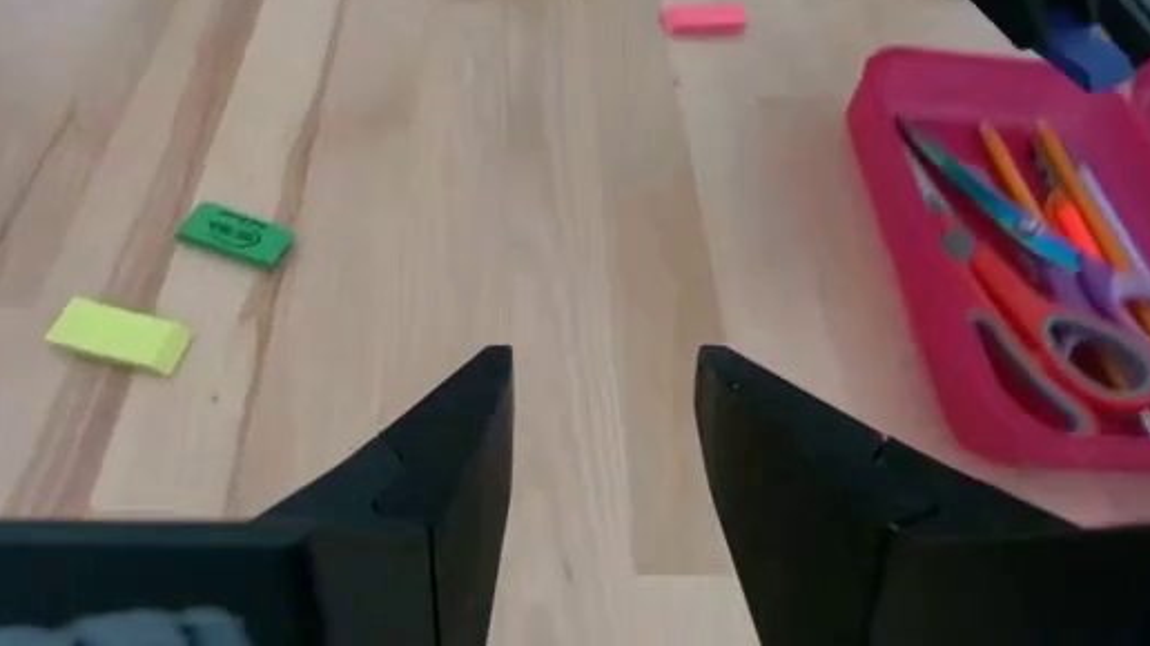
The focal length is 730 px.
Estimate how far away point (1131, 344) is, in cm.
29.5
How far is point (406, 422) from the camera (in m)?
0.078
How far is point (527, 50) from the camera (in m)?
0.405
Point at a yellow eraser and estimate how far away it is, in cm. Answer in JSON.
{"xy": [141, 341], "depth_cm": 27.2}
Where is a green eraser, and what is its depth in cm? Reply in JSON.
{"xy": [221, 230], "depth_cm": 30.7}
